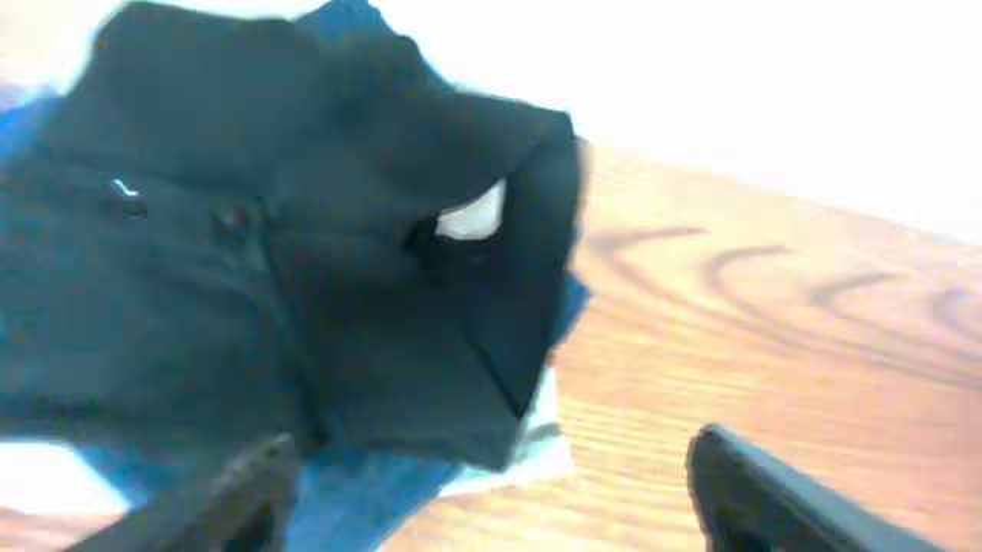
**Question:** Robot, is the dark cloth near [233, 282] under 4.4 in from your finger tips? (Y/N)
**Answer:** N

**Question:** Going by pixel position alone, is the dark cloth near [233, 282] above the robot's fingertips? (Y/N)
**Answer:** Y

